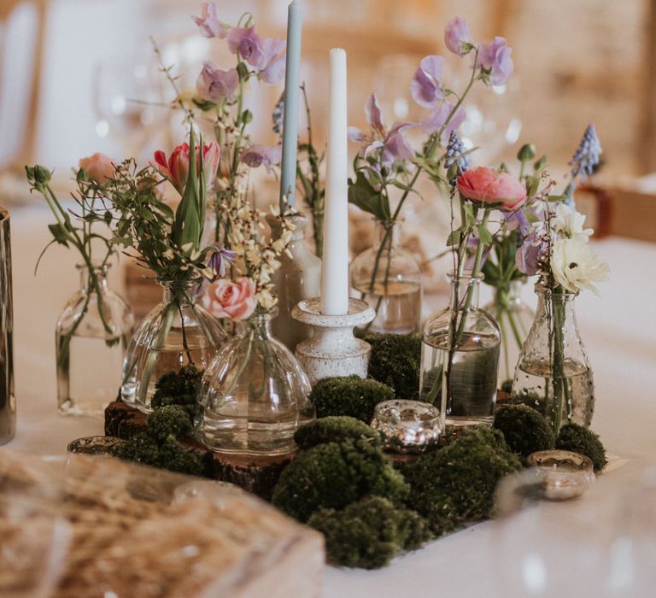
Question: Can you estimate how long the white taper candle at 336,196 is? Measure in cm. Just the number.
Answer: 24

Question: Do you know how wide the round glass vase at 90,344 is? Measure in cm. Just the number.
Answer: 7

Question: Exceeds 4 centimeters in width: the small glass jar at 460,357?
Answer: Yep.

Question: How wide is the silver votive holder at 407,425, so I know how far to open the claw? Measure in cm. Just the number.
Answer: 6

